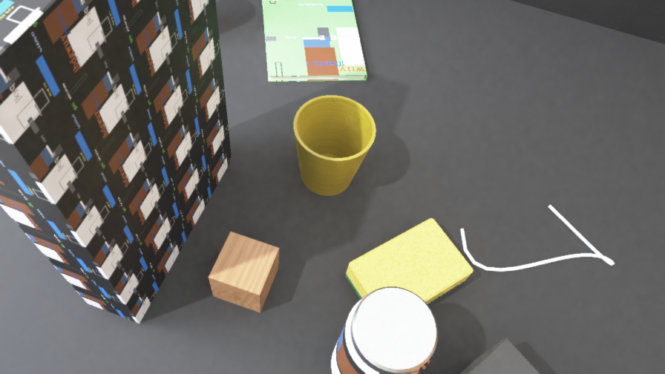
What's the distance to the sponge near 412,264 from the camera position?
1. 0.493 metres 2. 0.264 metres
1
What's the distance to the point at 567,199 from the camera position?
1. 0.146 metres 2. 0.592 metres 3. 0.294 metres
2
What's the distance to the point at 216,335 from the camera position?
1. 0.468 metres 2. 0.679 metres
1
What's the distance to the cube near 244,271 from the camera position?
1. 0.970 metres 2. 0.212 metres 3. 0.453 metres
3
What's the distance to the jar near 387,335 from the camera position?
1. 1.659 metres 2. 0.360 metres 3. 0.773 metres 4. 3.562 metres
2
